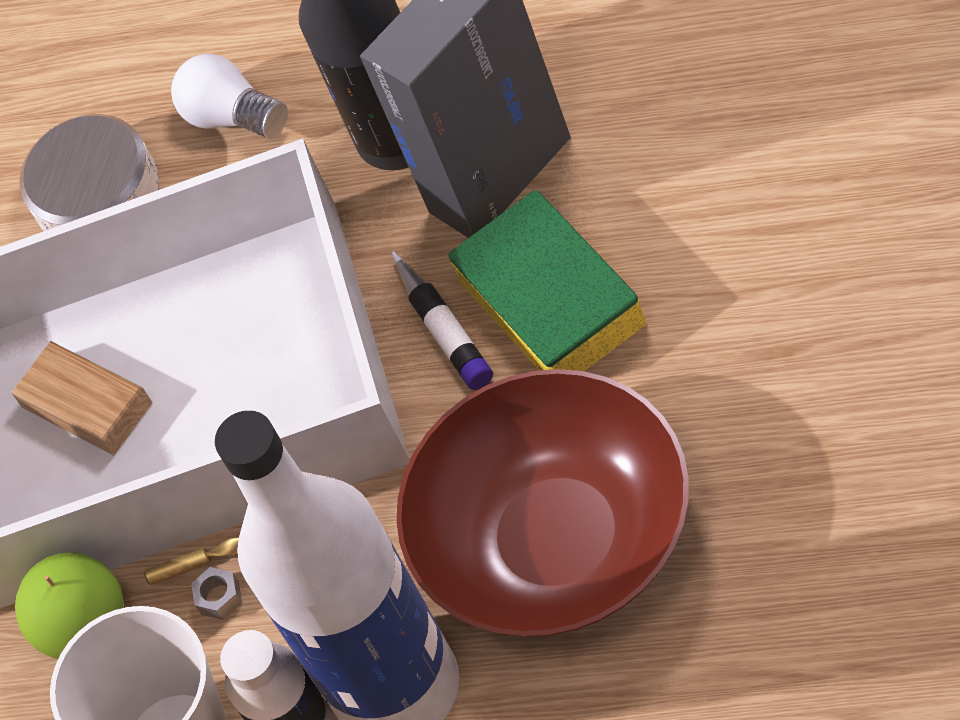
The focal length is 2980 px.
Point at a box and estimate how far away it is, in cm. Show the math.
Location: (467, 104)
Edge pixels: (396, 138), (547, 71)
Span in the image = √((547 - 396)² + (138 - 71)²) = 165 px
Real span ≈ 10.3 cm
Distance from the camera = focal length × real span / span in the image = 2980 × 10.3 / 165 = 186.0 cm
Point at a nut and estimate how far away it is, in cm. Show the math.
Location: (212, 582)
Edge pixels: (200, 575), (232, 611)
Span in the image = √((232 - 200)² + (611 - 575)²) = 48 px
Real span ≈ 2.9 cm
Distance from the camera = focal length × real span / span in the image = 2980 × 2.9 / 48 = 180.0 cm
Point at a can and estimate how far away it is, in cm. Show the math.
Location: (85, 169)
Edge pixels: (20, 188), (143, 144)
Span in the image = √((143 - 20)² + (188 - 144)²) = 131 px
Real span ≈ 8.4 cm
Distance from the camera = focal length × real span / span in the image = 2980 × 8.4 / 131 = 191.1 cm
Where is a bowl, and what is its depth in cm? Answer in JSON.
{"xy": [542, 502], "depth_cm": 174.5}
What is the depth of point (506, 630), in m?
1.662
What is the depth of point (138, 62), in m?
1.985
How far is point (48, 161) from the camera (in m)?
1.915
